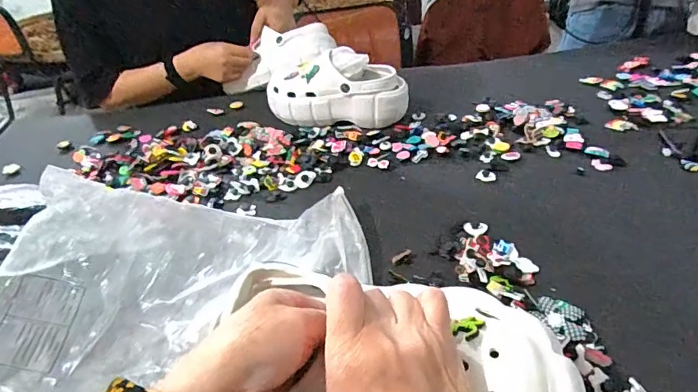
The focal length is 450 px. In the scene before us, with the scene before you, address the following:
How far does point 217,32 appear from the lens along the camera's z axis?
1065 millimetres

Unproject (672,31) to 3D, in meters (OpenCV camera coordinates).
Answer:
(0.805, -0.409, 1.088)

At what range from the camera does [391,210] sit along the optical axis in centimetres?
59.9

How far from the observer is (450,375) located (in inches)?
9.65

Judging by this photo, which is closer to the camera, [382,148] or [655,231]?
[655,231]

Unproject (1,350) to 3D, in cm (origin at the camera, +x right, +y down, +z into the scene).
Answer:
(-29.8, 13.3, 40.7)

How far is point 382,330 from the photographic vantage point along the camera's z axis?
0.247 m

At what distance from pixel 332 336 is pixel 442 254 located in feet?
0.975

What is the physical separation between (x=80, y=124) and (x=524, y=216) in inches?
38.68

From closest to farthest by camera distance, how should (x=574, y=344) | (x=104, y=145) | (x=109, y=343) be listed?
(x=574, y=344)
(x=109, y=343)
(x=104, y=145)

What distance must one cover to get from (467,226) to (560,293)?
5.29 inches

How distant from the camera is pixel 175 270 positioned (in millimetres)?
505

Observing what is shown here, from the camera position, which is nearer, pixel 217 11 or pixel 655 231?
pixel 655 231

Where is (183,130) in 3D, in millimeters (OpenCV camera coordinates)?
(-304, -121, 850)

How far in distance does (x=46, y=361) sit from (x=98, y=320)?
50 millimetres

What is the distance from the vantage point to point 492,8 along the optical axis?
1791 millimetres

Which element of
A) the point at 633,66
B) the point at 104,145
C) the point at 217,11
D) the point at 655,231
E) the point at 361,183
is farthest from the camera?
the point at 217,11

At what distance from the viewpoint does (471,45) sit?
1808 mm

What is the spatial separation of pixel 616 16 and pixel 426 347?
1.135 metres

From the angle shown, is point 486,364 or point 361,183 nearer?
point 486,364

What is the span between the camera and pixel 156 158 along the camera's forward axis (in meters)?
0.715

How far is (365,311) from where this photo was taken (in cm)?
25.7

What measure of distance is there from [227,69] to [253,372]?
31.80 inches
